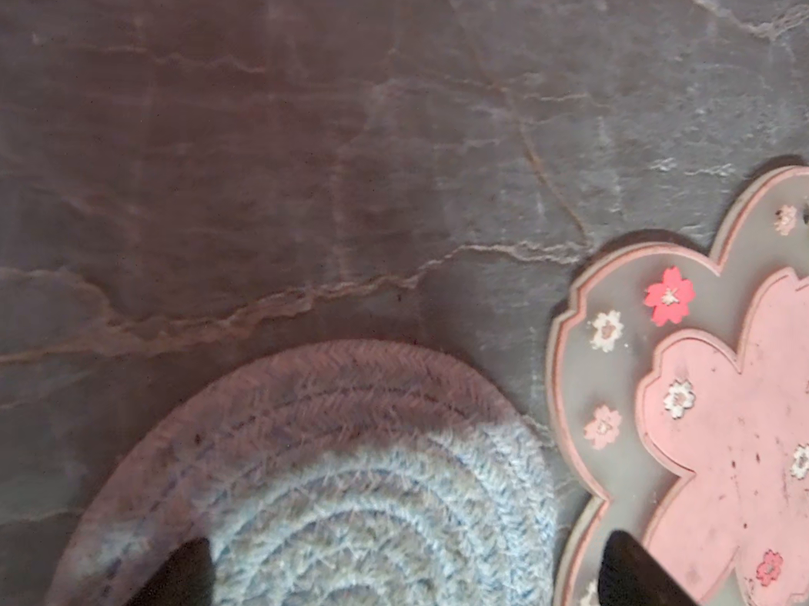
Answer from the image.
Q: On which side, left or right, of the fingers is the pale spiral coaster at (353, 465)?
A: Left.
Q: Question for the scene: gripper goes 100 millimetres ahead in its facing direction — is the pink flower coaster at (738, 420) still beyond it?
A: Nope.
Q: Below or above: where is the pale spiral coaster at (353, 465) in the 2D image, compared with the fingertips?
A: Above.
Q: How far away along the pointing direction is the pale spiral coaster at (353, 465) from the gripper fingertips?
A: Approx. 1.5 centimetres.
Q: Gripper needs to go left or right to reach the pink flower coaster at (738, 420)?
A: Right.
